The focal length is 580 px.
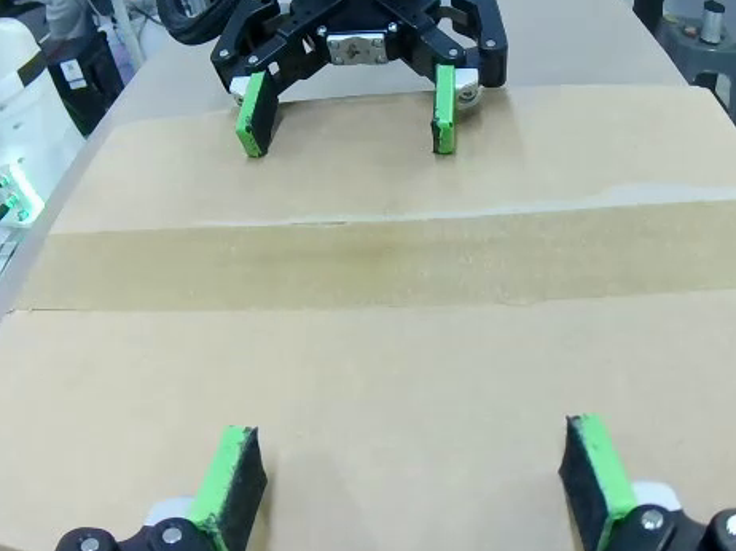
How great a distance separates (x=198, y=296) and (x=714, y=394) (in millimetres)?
195

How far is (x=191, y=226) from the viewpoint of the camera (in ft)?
0.837

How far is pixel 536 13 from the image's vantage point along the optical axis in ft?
1.991

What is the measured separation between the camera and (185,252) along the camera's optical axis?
0.800 ft

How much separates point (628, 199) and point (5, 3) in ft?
8.619

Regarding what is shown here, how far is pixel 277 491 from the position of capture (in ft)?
0.543

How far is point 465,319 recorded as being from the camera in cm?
20.1

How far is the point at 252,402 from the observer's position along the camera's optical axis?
18.8cm

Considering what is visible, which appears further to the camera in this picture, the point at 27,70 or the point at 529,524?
the point at 27,70

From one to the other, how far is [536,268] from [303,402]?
0.326 ft

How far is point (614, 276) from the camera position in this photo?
0.205 meters

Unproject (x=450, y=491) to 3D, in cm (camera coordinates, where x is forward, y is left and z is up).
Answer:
(16.0, -2.4, -6.3)

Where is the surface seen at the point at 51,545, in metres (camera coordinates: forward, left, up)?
(0.155, 0.104, -0.089)

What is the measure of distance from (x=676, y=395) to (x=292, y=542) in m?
0.130

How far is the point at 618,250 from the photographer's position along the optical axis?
212 millimetres

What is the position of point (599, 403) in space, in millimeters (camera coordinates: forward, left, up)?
(171, -74, -41)

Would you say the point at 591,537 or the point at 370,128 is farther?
the point at 370,128

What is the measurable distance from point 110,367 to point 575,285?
0.588 ft

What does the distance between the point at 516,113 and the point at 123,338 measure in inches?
8.50

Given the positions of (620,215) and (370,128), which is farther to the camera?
(370,128)

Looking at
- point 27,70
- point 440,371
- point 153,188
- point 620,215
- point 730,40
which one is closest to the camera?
point 440,371

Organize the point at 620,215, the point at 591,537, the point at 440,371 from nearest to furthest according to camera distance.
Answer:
the point at 591,537 < the point at 440,371 < the point at 620,215

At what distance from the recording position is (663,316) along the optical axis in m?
0.190
